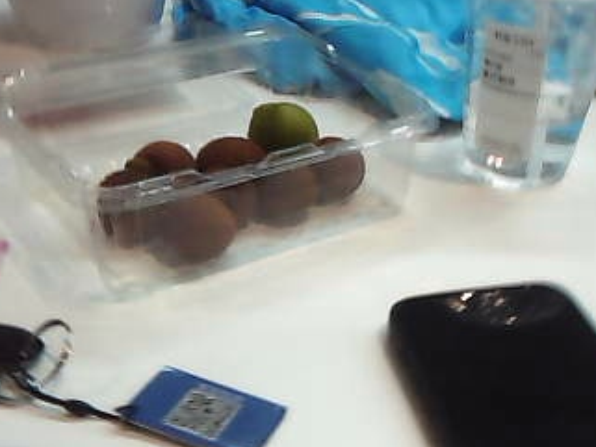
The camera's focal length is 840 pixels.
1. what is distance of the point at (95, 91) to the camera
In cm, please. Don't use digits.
Forty-nine centimetres.
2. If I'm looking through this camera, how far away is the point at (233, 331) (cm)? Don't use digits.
Thirty-four centimetres.
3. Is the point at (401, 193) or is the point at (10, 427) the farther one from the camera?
The point at (401, 193).
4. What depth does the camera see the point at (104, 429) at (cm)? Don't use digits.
Twenty-nine centimetres.
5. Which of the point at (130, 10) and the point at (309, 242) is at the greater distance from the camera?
The point at (130, 10).
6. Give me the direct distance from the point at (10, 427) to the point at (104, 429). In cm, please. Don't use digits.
Three centimetres.
